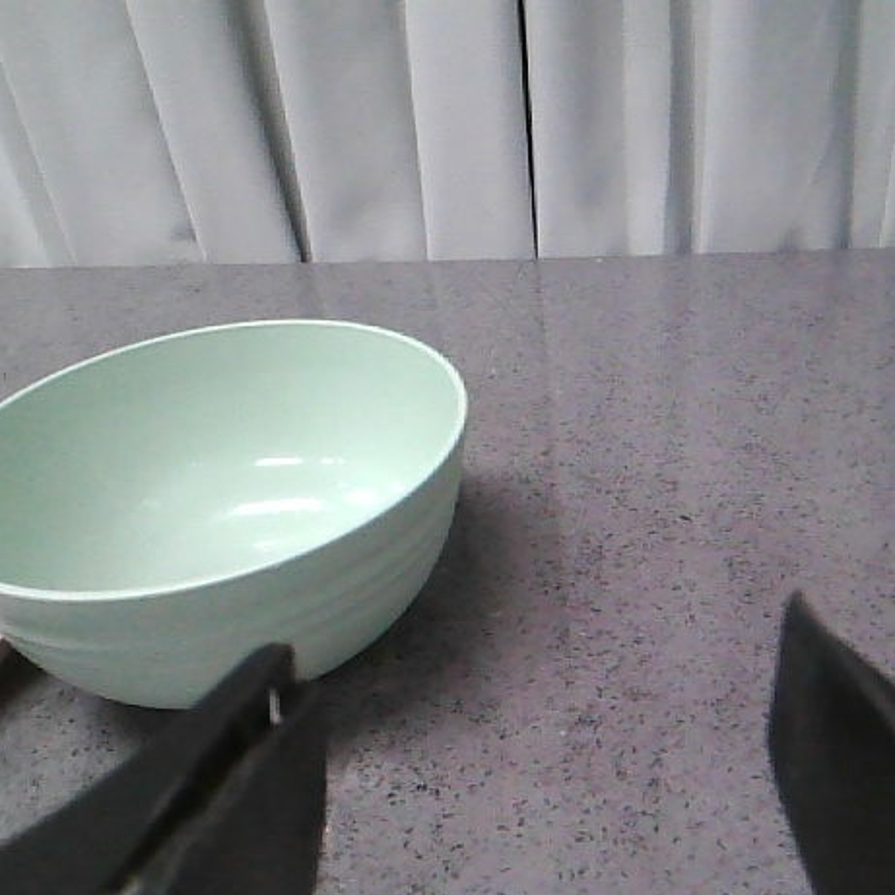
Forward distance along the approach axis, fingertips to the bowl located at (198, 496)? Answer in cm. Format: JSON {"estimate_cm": 31.6}
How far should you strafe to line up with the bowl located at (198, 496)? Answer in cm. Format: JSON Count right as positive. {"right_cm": -15.8}
